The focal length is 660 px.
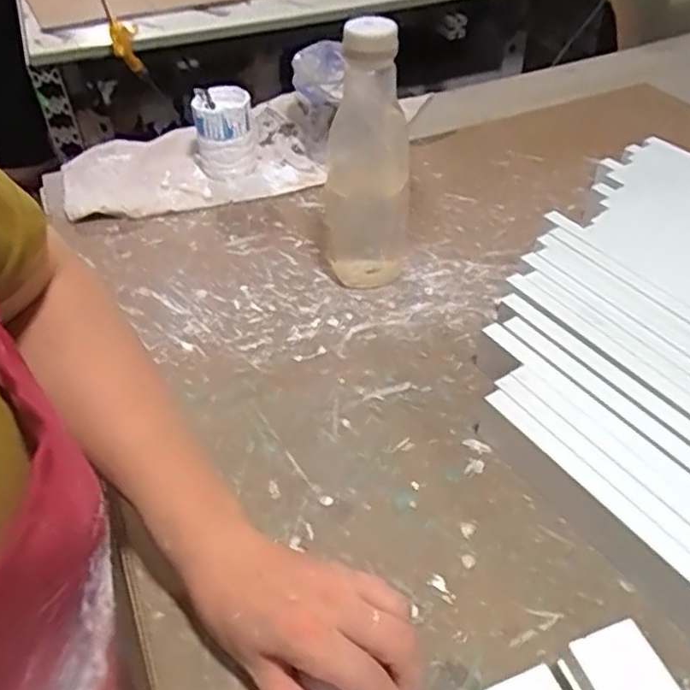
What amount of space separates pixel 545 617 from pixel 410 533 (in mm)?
98

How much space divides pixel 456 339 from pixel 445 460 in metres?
0.133

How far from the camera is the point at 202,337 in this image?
0.595 metres

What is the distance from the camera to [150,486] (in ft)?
1.250

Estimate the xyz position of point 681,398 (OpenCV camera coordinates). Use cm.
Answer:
(24.3, 3.8, 47.7)

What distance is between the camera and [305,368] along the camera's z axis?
565 millimetres

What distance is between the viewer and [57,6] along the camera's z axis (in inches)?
76.81

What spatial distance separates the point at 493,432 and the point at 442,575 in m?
0.124

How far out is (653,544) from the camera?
388mm

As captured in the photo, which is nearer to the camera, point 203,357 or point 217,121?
point 203,357

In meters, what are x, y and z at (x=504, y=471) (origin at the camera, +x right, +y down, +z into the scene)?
(0.115, 0.092, 0.480)

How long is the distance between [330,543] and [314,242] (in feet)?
1.189

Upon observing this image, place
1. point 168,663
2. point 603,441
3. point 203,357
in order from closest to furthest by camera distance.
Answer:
point 168,663 < point 603,441 < point 203,357

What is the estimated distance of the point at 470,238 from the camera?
71.8cm

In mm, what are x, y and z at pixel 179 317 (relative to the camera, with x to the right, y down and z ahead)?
(-154, -26, 617)

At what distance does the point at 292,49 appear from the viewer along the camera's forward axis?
1.839 metres

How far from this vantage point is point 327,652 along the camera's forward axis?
0.332m

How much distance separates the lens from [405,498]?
1.524 feet

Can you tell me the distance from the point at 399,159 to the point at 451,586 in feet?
1.196

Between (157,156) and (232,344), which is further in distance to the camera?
(157,156)

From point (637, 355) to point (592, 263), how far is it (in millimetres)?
128

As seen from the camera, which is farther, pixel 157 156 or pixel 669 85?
pixel 669 85

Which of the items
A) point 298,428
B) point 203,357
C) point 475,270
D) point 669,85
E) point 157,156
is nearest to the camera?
point 298,428
